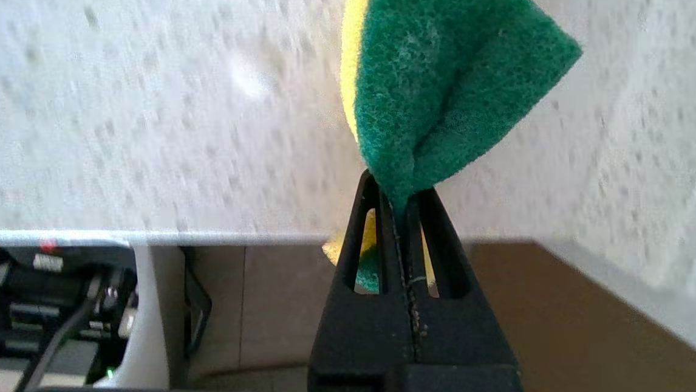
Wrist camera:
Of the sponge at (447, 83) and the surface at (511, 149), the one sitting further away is the surface at (511, 149).
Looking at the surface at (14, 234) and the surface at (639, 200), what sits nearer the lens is the surface at (14, 234).
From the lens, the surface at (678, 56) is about 6 inches away.
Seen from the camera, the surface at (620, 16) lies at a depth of 6 inches.
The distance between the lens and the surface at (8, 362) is 26 inches.
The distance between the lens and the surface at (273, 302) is 44 inches.
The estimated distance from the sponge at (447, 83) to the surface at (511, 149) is 3 inches.
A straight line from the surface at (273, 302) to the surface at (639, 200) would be 42 inches long.
